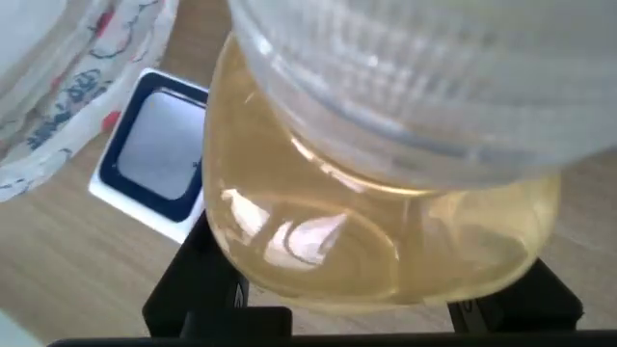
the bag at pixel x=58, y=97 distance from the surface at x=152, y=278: 222 mm.
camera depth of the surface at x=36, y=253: 280 mm.
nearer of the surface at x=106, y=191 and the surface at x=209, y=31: The surface at x=106, y=191.
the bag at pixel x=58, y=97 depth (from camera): 326 mm.
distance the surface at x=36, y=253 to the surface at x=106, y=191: 128 mm.
